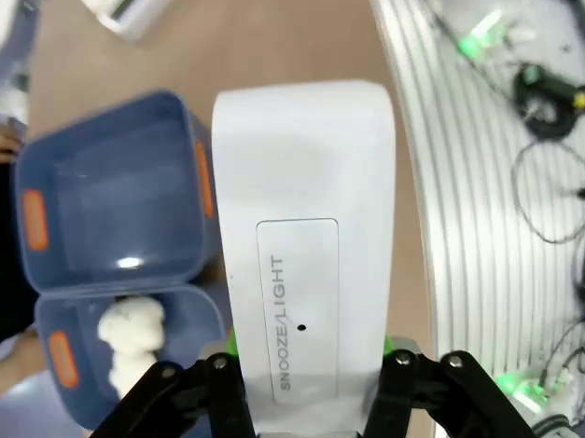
Q: From where this photo was taken, how far away is the empty basket at (106,182) in centimetres?
A: 42.2 cm
Q: Nearer to camera: the spot at pixel (577,120), or the clock at (307,229)?
A: The clock at (307,229)
Q: Which is the more distant of the spot at pixel (290,296) and the spot at pixel (86,259)?
A: The spot at pixel (86,259)
Q: am i right that the spot at pixel (430,398) is further from camera than the spot at pixel (480,181)
Answer yes or no.
A: No
Q: Is the spot at pixel (285,327) nearer to the point the photo was taken from than the spot at pixel (189,273)? Answer yes or no.
A: Yes
Q: Can you measure the spot at pixel (86,259) to the clock at (307,229) in centimetres?
A: 45.7 cm
